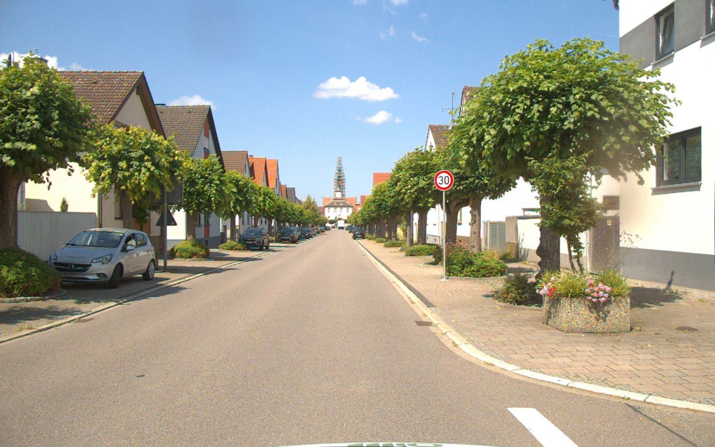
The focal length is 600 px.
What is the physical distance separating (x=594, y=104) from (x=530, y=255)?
14811 mm

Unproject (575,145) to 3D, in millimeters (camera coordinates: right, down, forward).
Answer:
(3584, -1197, 10159)

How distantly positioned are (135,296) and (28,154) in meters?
4.76

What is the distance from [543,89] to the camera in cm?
975

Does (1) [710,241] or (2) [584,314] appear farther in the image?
(1) [710,241]

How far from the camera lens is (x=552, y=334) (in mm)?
9052

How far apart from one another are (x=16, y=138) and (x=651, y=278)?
14521 millimetres

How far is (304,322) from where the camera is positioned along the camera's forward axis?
10505 mm

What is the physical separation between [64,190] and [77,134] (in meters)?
13.5

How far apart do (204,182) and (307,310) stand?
60.2 ft

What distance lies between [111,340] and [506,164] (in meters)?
7.34

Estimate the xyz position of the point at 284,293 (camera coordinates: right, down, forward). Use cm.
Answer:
(-197, 175, 1502)

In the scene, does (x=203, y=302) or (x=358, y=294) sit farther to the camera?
(x=358, y=294)

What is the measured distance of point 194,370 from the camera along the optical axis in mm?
6768

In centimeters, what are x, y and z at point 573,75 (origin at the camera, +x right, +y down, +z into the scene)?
(344, -227, 987)

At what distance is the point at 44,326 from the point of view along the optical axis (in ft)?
36.2

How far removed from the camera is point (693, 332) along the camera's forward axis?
353 inches

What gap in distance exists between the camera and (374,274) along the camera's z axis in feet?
73.8

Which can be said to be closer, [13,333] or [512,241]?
[13,333]

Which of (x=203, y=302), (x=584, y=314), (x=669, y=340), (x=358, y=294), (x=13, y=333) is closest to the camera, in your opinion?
(x=669, y=340)

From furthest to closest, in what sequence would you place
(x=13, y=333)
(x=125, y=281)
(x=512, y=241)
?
(x=512, y=241), (x=125, y=281), (x=13, y=333)

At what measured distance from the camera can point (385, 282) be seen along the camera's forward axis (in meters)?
18.9

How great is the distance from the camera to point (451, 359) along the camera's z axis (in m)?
7.63
